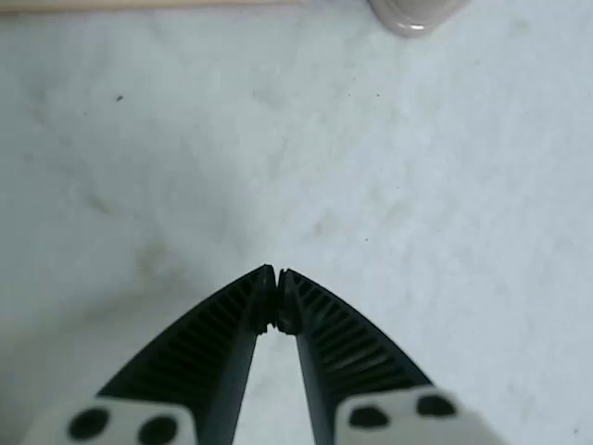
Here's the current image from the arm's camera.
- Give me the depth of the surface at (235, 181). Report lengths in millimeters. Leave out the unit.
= 160
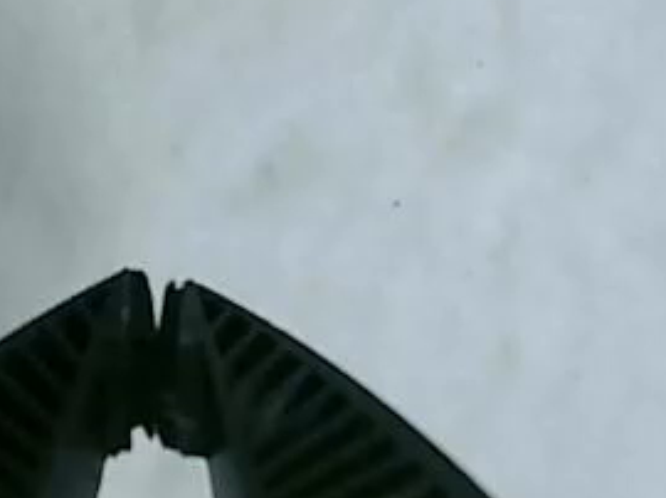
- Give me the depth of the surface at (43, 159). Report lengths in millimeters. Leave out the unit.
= 159
